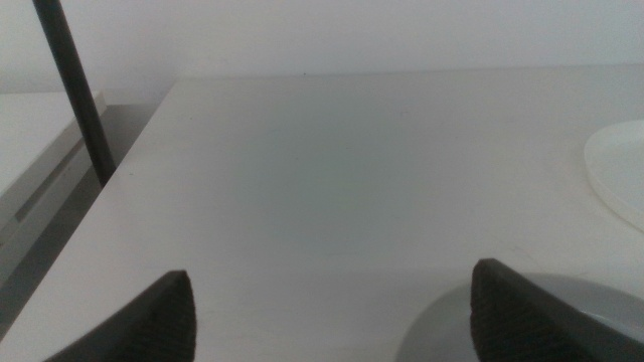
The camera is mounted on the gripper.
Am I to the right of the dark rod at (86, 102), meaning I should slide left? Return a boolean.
True
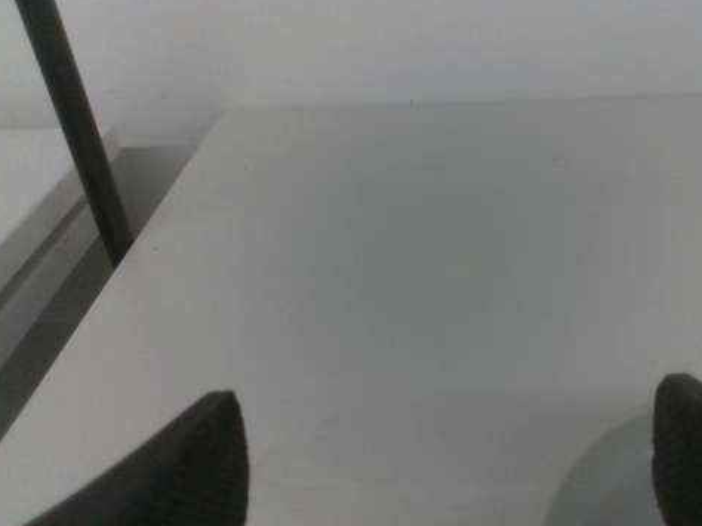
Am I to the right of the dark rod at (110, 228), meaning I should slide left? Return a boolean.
True
